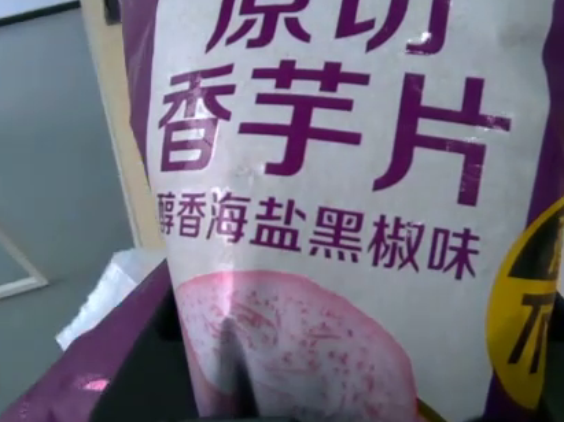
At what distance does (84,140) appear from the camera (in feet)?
7.139

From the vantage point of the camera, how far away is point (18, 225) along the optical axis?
1.794 metres

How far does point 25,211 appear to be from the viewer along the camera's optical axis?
1.847m

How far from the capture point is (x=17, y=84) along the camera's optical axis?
2.592 metres

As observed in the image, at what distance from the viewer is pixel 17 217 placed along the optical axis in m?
1.826

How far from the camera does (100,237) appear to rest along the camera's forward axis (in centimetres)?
170.1

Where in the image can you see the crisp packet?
(347, 184)

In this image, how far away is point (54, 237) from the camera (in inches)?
68.02

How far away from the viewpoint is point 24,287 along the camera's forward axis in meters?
1.572

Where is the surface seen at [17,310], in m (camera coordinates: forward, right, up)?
(1.524, -0.860, -0.326)
